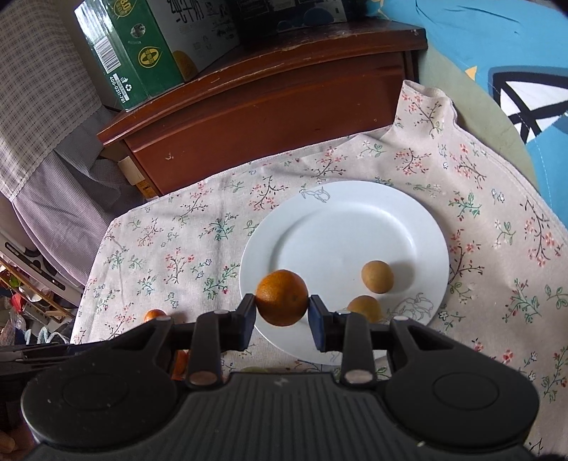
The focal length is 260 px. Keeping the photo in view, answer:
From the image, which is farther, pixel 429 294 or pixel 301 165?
pixel 301 165

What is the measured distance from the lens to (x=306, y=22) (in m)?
0.385

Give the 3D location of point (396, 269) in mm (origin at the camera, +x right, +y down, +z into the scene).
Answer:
(109, 29, 229)

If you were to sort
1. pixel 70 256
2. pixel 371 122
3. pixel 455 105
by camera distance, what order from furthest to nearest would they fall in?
pixel 70 256 → pixel 371 122 → pixel 455 105

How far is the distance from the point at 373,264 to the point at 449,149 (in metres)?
0.176

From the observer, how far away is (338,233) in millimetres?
276

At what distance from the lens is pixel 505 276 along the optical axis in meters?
0.182

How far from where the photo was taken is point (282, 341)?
0.213 m

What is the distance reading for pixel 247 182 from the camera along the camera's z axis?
0.368 metres

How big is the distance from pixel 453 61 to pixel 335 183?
0.685 feet

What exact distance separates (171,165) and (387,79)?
0.353 meters

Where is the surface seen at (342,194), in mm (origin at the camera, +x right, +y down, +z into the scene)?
(72, -51, 299)

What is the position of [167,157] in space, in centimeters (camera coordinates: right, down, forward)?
(-18.0, -13.0, 38.3)

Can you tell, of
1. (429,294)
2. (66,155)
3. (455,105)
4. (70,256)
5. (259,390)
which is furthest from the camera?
(70,256)

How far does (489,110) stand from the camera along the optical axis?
0.163 metres

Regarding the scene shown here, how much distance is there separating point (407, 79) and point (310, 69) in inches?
5.44

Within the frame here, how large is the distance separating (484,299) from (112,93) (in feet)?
3.272

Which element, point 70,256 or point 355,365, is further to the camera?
point 70,256

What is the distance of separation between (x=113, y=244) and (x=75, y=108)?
1.244 feet

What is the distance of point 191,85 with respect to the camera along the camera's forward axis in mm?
282

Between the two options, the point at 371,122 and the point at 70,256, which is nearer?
the point at 371,122

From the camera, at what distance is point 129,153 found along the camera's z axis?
37.8cm

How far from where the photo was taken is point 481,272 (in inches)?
7.73
